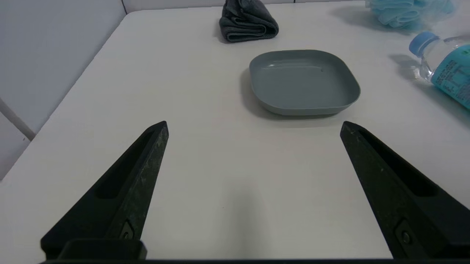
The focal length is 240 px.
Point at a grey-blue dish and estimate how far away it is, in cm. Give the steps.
Location: (304, 83)
Edges: (251, 84), (356, 81)
Size in the image = √((356 − 251)² + (84 − 81)²) = 105 px
True size ≈ 13.3 cm
Distance from the camera = focal length × true size / size in the image = 240 × 13.3 / 105 = 30.4 cm
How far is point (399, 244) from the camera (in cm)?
8.0
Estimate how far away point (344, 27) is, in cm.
45.5
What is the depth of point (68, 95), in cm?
33.8
